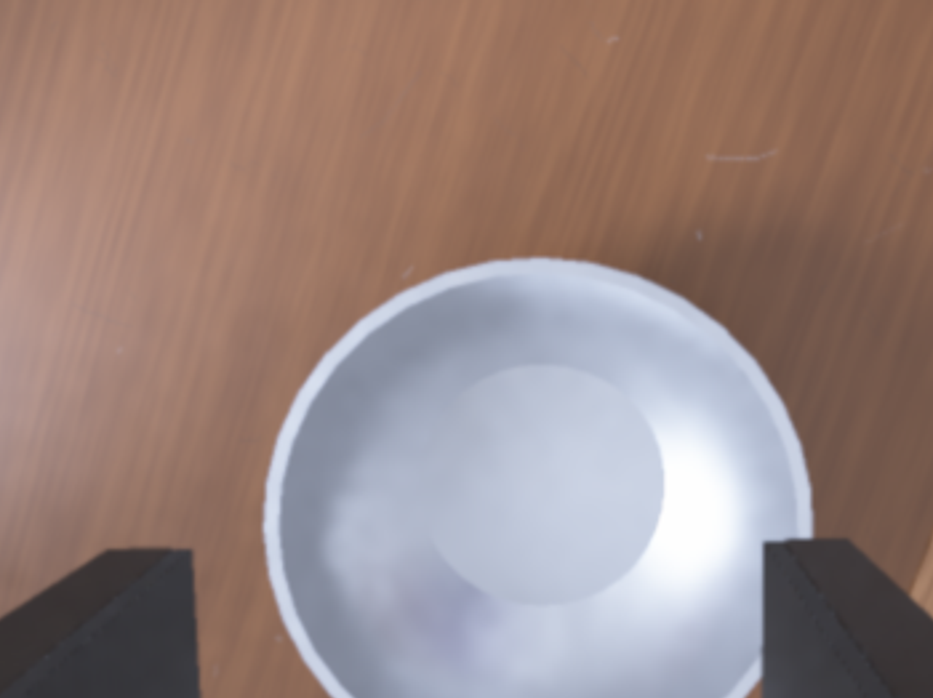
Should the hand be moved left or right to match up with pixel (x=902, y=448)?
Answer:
Right
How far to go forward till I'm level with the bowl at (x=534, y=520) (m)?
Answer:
Approximately 0.113 m
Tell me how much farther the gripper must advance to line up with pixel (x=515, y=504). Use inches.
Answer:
Approximately 4.5 in
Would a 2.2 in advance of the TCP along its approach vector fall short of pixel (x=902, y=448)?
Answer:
Yes
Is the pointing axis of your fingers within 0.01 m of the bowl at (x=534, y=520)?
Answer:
No
